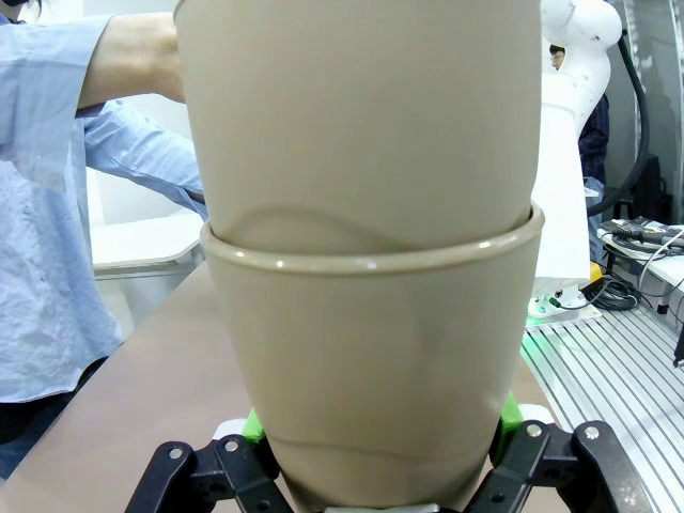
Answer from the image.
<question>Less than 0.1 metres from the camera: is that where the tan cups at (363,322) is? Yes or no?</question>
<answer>yes</answer>
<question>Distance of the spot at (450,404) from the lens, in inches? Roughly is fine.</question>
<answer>3 inches</answer>
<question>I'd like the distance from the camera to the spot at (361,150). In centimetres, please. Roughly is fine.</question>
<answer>5 centimetres</answer>
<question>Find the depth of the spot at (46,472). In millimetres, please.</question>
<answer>293 millimetres</answer>
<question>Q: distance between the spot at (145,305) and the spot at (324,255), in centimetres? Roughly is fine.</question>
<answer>238 centimetres</answer>
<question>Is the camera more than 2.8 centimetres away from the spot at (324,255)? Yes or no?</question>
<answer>yes</answer>
